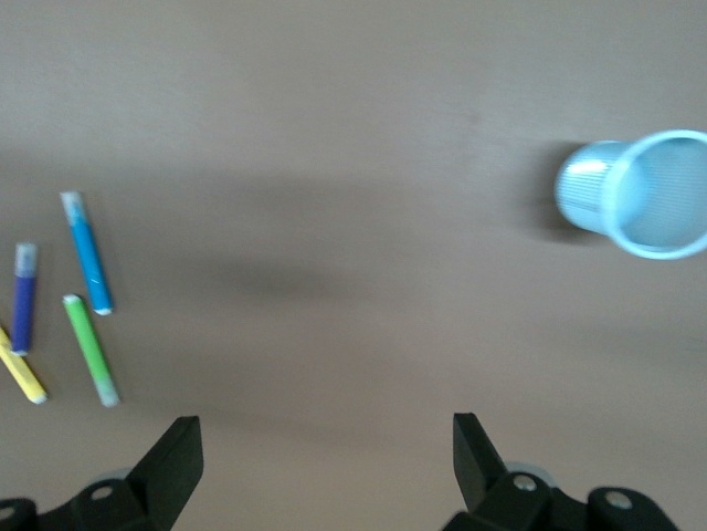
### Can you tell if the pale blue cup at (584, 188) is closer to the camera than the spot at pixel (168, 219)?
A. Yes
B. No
A

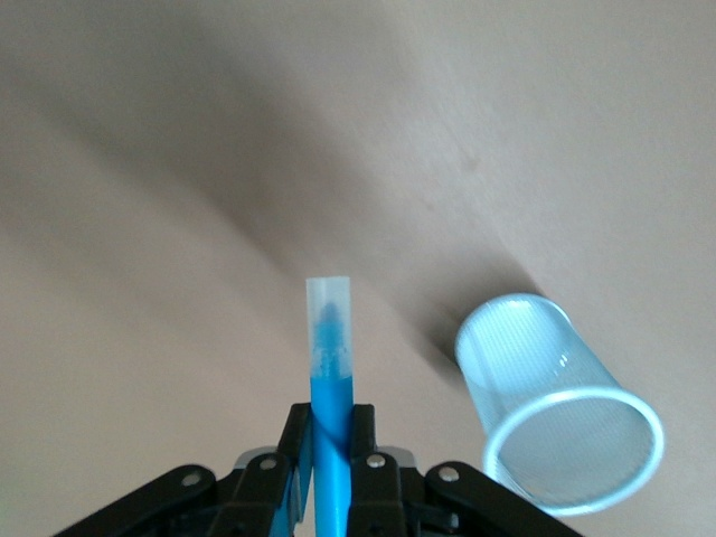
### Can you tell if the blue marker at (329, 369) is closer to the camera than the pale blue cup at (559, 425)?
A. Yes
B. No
A

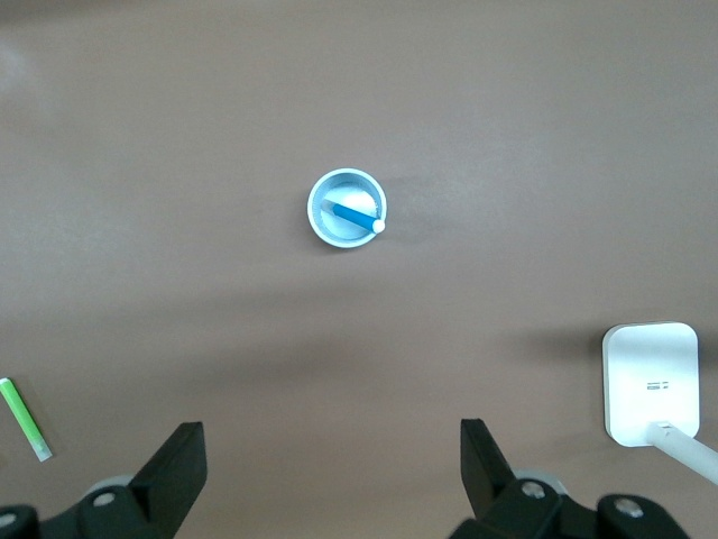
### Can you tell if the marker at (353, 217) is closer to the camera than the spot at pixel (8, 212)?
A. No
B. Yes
B

